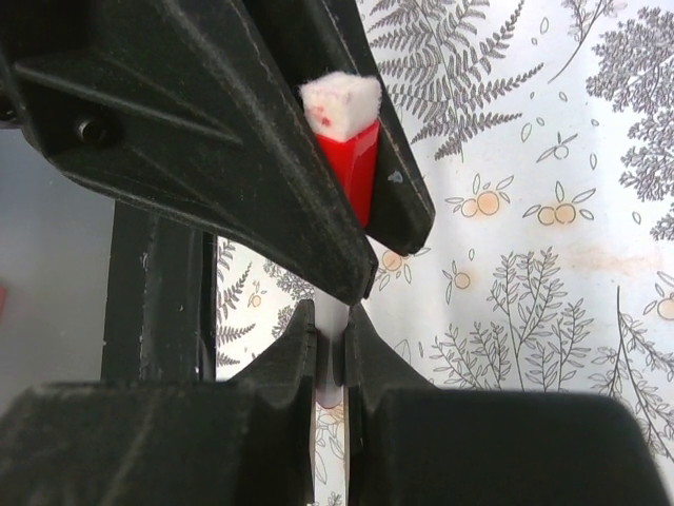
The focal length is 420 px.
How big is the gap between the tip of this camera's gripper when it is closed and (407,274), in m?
0.093

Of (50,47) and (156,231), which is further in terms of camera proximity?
(156,231)

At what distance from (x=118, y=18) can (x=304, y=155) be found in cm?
4.4

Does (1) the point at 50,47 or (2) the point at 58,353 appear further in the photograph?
(2) the point at 58,353

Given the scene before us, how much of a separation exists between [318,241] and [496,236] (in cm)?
15.9

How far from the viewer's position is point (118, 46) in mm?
80

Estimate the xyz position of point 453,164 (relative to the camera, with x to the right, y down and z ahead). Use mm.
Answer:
(65, -52, 230)

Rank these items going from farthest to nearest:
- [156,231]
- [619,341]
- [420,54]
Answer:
1. [156,231]
2. [420,54]
3. [619,341]

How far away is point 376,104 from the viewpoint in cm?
7.9

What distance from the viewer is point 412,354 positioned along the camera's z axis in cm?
22.3

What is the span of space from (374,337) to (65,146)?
8.7 centimetres

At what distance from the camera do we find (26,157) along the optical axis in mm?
516

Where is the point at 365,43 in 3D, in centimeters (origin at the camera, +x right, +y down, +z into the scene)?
(0.6, -4.3, 8.3)

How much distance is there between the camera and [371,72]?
0.266 ft

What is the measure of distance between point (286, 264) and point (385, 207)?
24 millimetres

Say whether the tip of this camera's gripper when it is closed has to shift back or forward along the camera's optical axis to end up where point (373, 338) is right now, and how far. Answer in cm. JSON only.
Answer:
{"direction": "back", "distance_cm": 4.4}

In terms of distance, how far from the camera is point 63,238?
17.11 inches

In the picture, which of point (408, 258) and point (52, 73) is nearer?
point (52, 73)

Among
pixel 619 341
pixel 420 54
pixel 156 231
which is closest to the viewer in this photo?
pixel 619 341

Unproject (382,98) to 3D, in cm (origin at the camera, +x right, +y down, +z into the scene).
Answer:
(0.9, -3.2, 8.4)

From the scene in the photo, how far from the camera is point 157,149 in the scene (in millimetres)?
93

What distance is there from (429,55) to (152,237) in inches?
10.30

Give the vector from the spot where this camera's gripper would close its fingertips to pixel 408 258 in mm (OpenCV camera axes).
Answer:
(41, -18, 85)

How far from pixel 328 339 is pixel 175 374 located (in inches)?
9.52

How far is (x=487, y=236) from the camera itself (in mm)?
214

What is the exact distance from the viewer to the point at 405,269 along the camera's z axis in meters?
0.233

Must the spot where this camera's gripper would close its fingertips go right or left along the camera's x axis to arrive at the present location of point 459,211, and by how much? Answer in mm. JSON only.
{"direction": "right", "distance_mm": 68}
